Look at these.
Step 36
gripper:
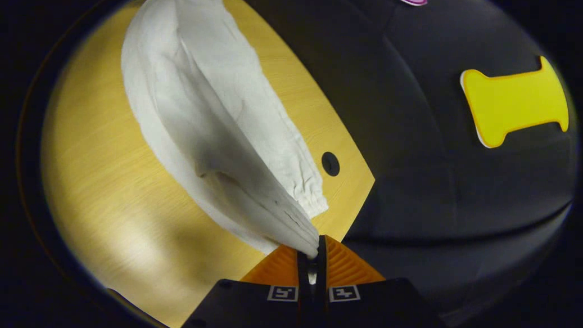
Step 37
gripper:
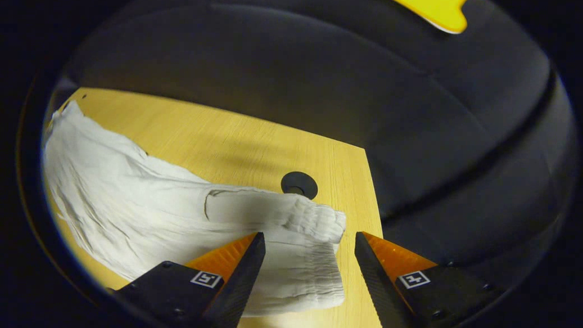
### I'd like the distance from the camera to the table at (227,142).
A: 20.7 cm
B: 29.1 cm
B

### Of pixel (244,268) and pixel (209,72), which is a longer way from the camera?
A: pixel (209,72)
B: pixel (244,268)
A

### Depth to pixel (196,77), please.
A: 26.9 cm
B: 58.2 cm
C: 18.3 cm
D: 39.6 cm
A

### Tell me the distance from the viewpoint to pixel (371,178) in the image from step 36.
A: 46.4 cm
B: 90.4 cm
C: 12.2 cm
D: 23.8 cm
A

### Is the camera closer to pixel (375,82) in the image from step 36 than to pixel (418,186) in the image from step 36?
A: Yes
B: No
A

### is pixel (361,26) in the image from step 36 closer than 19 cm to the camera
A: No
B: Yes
A

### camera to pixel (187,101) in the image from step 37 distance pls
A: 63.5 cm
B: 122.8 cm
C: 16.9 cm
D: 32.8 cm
D

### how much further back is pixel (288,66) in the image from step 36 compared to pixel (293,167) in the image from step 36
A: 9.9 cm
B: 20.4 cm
A

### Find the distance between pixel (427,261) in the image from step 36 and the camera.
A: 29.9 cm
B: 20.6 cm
A

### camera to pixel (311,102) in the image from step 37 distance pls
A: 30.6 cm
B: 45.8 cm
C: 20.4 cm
A

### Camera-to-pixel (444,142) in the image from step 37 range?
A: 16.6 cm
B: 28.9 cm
B

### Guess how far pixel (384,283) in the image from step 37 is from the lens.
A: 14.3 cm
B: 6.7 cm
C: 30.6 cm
B

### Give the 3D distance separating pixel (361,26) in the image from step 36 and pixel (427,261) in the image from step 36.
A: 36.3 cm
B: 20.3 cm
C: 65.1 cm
C

